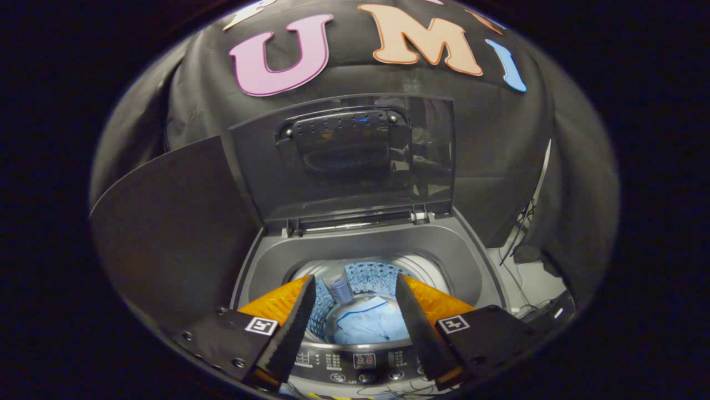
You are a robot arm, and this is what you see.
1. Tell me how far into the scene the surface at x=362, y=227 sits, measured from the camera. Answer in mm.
311
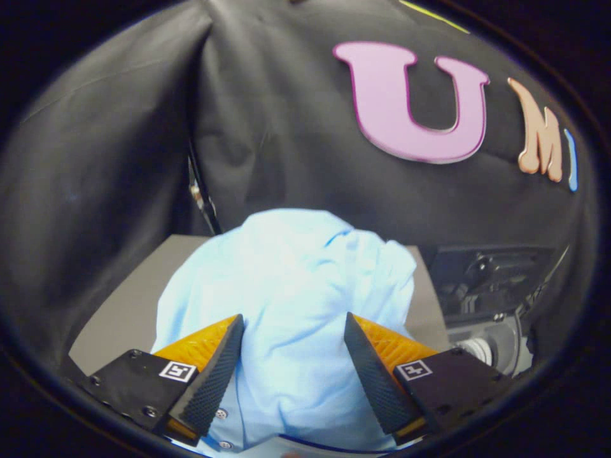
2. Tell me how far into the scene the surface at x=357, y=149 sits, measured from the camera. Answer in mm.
367
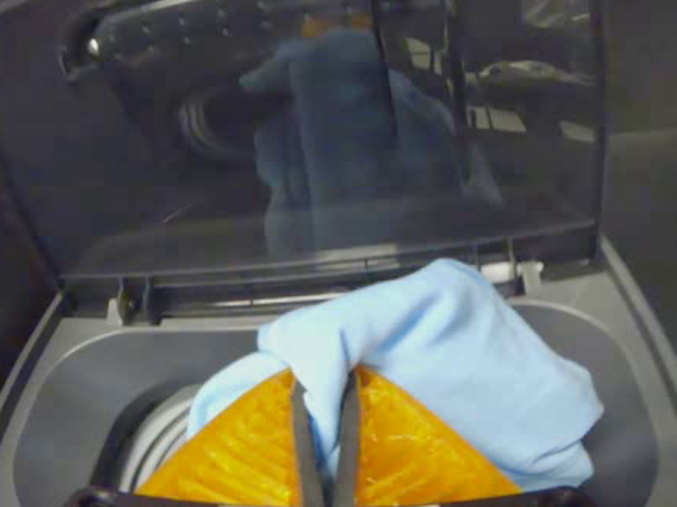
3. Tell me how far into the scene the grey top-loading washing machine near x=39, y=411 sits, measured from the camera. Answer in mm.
262
